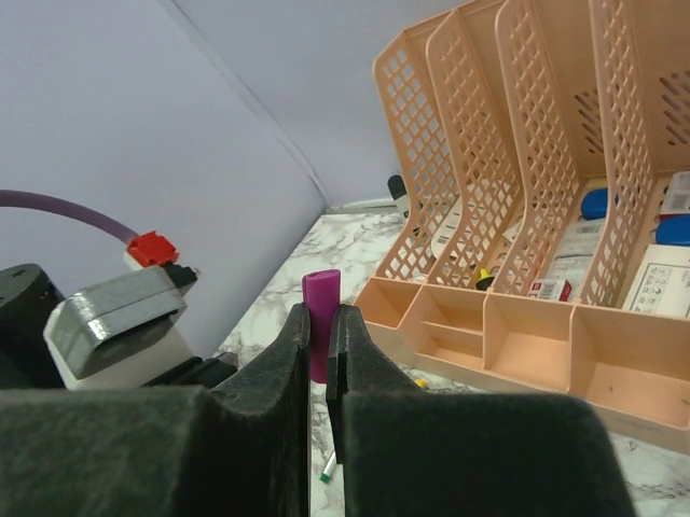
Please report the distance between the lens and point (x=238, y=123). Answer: 819mm
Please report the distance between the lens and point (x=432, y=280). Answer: 478mm
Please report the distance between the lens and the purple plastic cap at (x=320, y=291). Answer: 139mm
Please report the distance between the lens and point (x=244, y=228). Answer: 841mm
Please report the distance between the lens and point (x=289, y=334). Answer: 112mm
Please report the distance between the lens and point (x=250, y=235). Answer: 850mm
